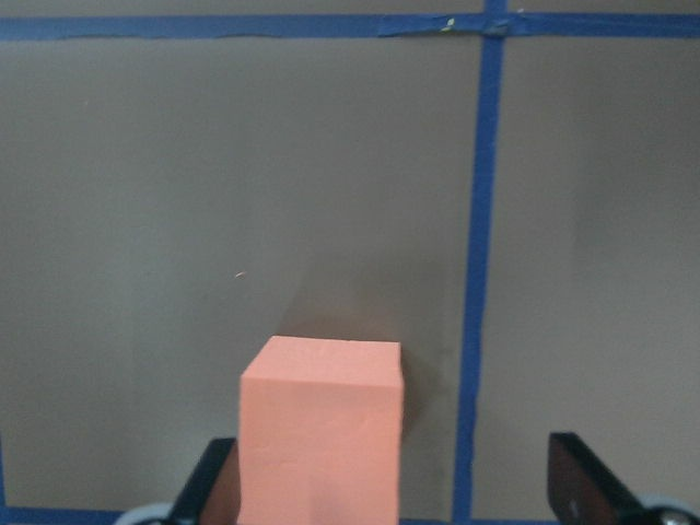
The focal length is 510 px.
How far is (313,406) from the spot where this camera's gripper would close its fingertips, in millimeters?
34

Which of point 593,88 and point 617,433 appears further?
point 617,433

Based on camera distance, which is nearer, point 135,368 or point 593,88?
point 593,88

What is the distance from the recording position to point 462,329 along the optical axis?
0.237 metres

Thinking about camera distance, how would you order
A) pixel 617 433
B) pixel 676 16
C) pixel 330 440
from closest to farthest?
pixel 330 440 < pixel 676 16 < pixel 617 433

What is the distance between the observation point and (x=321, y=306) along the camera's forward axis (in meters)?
0.238

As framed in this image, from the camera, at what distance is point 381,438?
18.3 centimetres

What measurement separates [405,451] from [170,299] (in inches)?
5.28

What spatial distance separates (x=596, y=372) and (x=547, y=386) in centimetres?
2.4

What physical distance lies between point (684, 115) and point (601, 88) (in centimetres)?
3.9

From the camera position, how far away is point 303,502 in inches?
7.32

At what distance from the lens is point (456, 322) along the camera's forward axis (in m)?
0.236

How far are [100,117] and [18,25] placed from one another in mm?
53

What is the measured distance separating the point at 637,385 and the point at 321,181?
0.176 meters

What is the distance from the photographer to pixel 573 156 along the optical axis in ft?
0.737

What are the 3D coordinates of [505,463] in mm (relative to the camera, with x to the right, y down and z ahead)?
(75, 96, 245)

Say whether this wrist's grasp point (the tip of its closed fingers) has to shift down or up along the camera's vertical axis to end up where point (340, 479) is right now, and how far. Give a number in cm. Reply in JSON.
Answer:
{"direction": "down", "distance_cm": 2.1}

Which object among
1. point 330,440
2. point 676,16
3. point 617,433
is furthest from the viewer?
point 617,433

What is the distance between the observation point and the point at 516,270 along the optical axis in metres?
0.232

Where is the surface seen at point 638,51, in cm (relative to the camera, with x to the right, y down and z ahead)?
(12.4, -9.2, 21.8)

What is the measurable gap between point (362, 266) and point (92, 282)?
128 millimetres

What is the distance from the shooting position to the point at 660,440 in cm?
24.2

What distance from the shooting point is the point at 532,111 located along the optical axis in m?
0.223

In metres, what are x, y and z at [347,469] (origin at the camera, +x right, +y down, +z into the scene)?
(-0.002, 0.075, 0.184)

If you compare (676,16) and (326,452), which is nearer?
(326,452)

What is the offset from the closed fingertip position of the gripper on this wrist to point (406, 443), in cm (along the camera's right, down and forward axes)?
(1.4, 2.9, 8.5)

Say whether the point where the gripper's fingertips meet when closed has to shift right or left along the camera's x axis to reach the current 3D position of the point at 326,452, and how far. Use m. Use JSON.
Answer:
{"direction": "left", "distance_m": 0.021}
